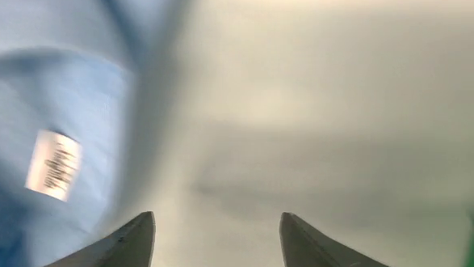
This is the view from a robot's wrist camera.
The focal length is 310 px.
Does the end effector have to travel left to line up with the blue cloth at (51, 59)?
=> yes
In gripper-forward terms, how far away is the blue cloth at (51, 59) from the tips? Reply in plain English.
=> That'd be 7 centimeters.
